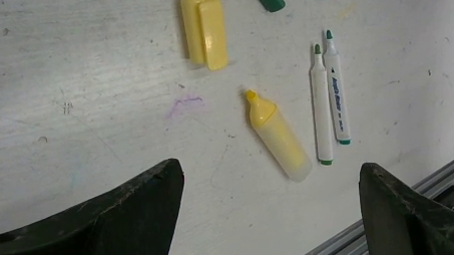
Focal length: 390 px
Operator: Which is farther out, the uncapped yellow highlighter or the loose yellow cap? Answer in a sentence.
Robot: The more distant is the uncapped yellow highlighter.
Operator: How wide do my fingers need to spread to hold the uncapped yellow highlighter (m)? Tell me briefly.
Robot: Probably around 0.023 metres.
